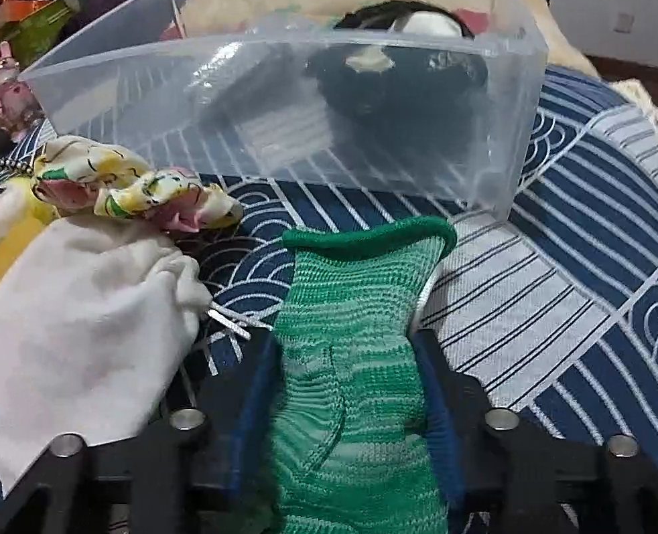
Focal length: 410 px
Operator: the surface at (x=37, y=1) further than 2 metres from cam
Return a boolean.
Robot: False
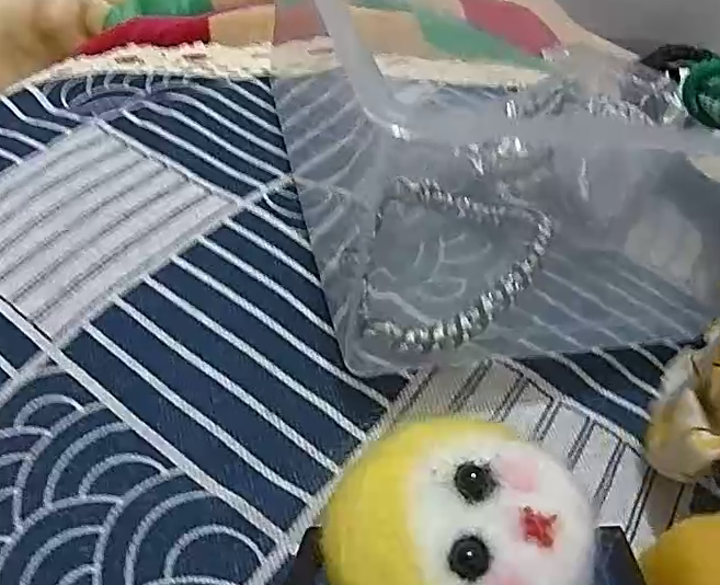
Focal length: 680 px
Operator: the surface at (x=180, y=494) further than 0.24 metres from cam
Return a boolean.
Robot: False
